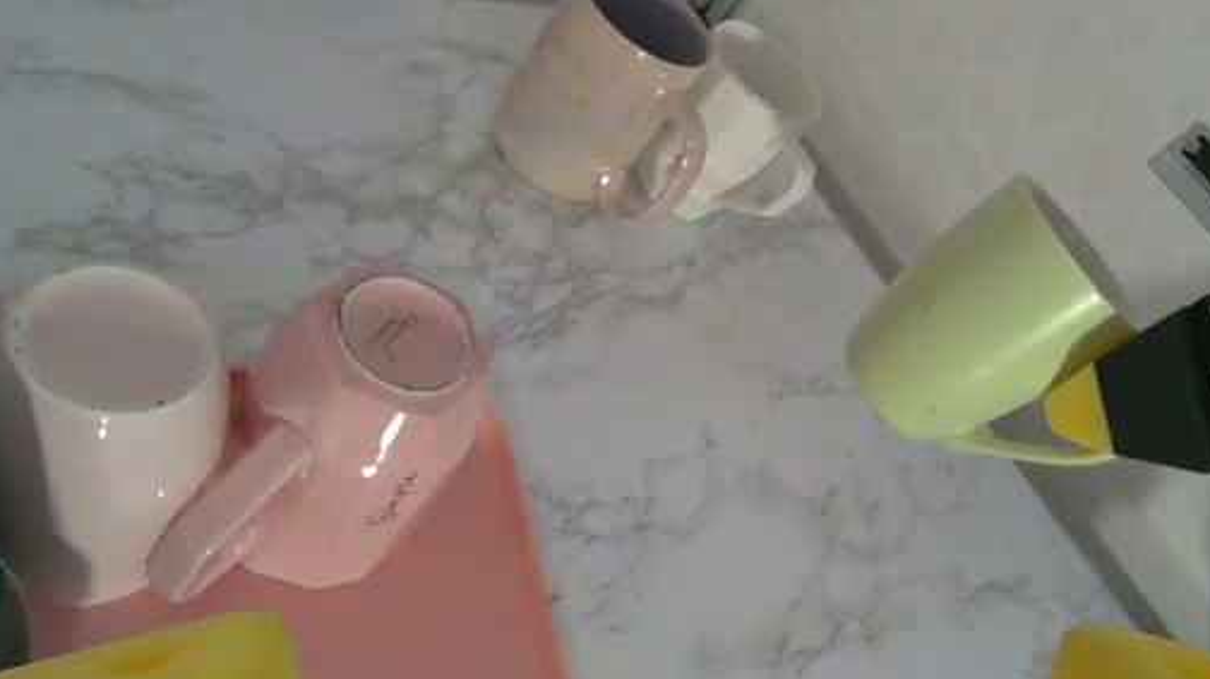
Give the depth of the handle at (x=212, y=536) relative to the camera. A rough figure will do. Reply in plain English. Answer: The depth at the handle at (x=212, y=536) is 288 mm.
depth of the pale yellow mug at (x=1007, y=308)
A rough figure will do. Reply in plain English. Answer: The z-distance from the camera to the pale yellow mug at (x=1007, y=308) is 362 mm.
Not the length, the width: how wide is the whitish-pink mug at (x=370, y=382)? A rough figure will do. Reply in plain English. Answer: Measured across, the whitish-pink mug at (x=370, y=382) comes to 67 mm.
